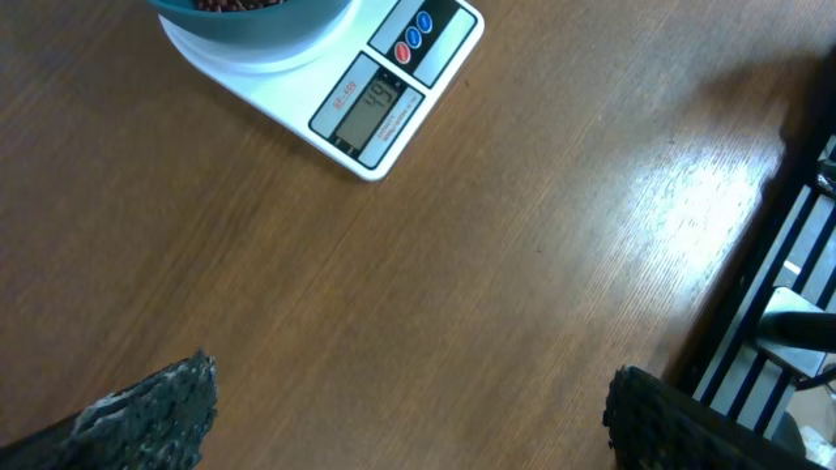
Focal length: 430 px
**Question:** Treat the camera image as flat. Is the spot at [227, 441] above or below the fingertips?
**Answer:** Below.

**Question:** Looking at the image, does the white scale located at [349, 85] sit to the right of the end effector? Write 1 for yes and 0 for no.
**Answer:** 0

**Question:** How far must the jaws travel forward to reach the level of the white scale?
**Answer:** Around 24.3 cm.

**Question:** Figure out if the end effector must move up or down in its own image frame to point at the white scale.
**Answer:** Up.

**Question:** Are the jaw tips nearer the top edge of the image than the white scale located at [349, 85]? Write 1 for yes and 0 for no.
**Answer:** 0.

